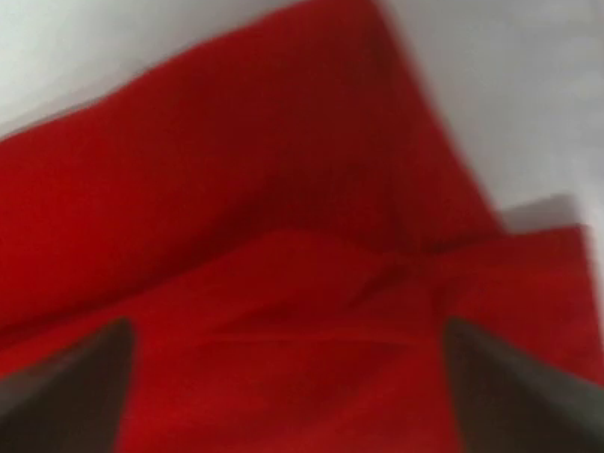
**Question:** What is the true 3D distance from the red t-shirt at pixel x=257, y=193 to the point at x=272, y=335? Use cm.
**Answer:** Estimated: 5.8 centimeters.

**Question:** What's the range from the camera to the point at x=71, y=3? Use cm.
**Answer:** About 18.6 centimeters from the camera.

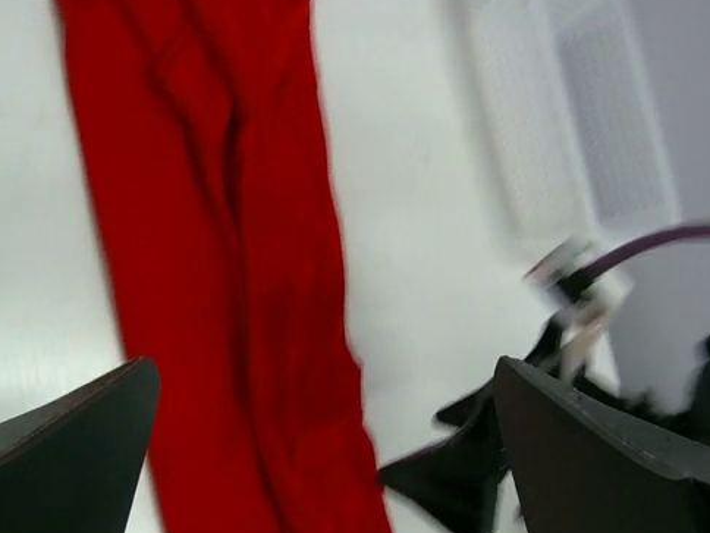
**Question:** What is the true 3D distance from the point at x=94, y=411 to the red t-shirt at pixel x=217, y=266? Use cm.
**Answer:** Estimated: 31.7 centimeters.

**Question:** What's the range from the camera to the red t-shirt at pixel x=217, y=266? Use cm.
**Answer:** About 41.8 centimeters from the camera.

